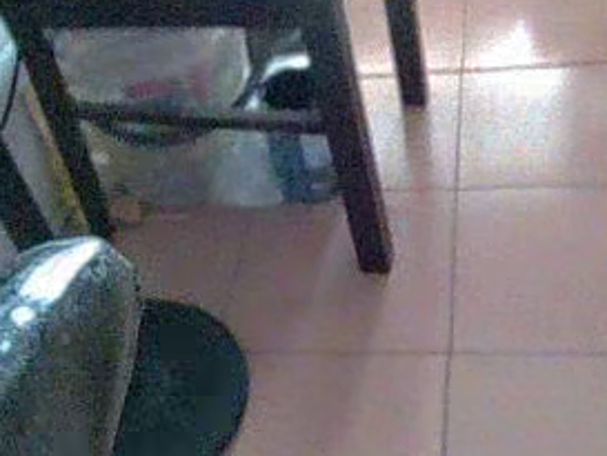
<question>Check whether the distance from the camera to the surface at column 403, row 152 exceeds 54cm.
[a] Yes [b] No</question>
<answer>a</answer>
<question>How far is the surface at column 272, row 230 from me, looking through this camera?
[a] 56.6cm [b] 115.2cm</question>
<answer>b</answer>
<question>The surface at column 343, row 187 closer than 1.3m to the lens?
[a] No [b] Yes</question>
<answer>b</answer>
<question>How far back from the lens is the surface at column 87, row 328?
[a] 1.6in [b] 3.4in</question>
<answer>b</answer>
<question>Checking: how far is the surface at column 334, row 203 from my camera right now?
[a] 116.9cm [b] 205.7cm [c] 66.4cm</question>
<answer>a</answer>
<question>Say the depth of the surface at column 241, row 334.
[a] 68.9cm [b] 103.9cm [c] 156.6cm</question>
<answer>b</answer>
